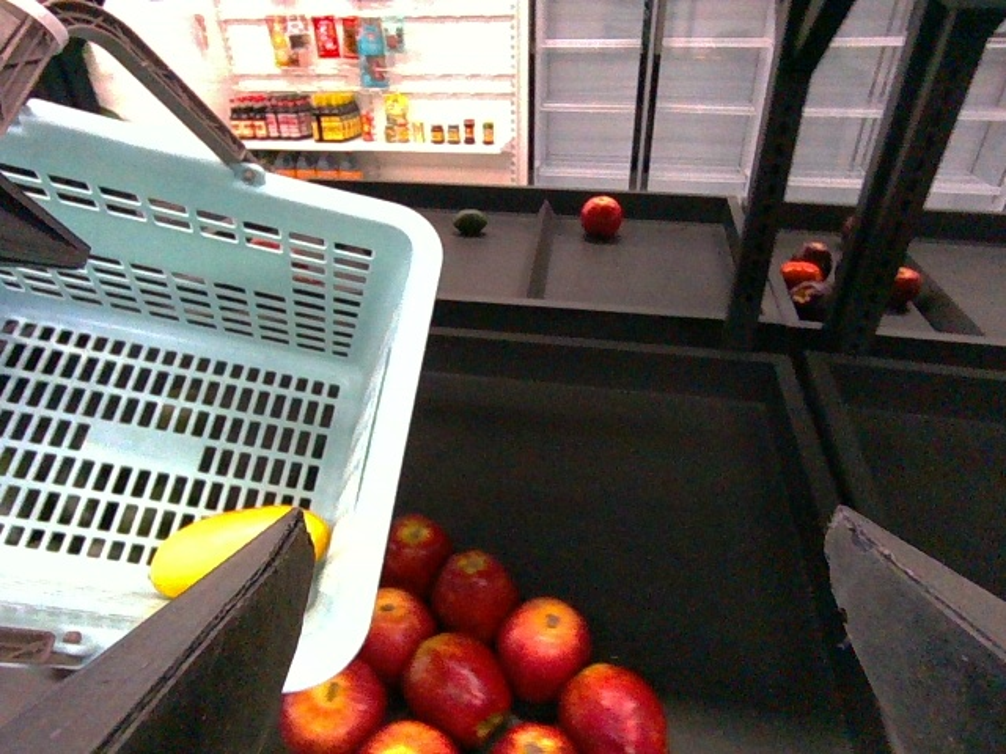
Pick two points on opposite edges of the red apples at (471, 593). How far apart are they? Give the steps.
Actual size ≈ 7.0 cm
Edges: (438, 573), (508, 616)
Size in pixels = √((508 - 438)² + (616 - 573)²) = 82 px
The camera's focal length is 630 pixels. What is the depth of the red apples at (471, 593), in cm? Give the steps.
Depth = focal length × actual size / size in pixels = 630 × 7.0 / 82 = 53.8 cm
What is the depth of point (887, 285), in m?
0.818
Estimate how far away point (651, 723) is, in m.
0.451
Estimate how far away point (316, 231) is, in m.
0.404
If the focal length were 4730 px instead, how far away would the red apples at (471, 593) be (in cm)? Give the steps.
Depth = focal length × actual size / size in pixels = 4730 × 7.0 / 82 = 403.8 cm
